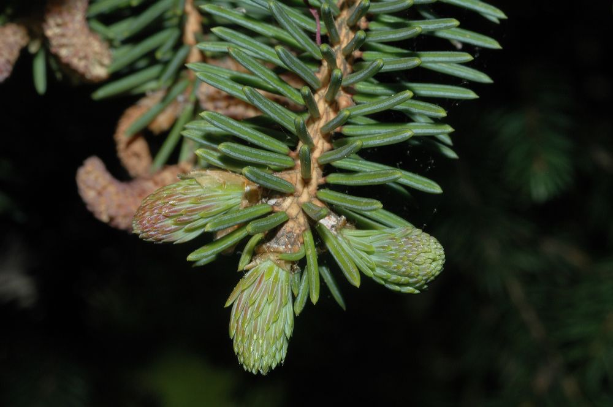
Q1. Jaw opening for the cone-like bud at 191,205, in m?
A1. About 0.008 m

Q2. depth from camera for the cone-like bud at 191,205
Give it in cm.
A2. About 11.2 cm

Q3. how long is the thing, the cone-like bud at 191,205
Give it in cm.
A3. About 1.7 cm

